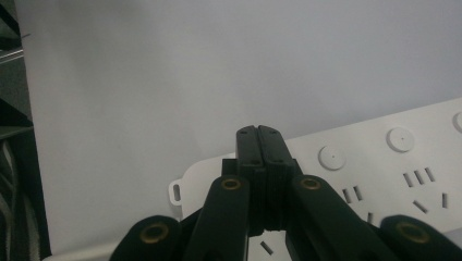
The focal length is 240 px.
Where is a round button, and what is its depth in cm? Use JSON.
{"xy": [332, 160], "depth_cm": 13.5}
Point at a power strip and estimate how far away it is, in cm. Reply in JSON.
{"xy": [386, 159], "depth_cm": 13.6}
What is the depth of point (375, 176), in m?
0.13
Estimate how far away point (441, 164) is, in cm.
13.3
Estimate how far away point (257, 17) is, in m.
0.22
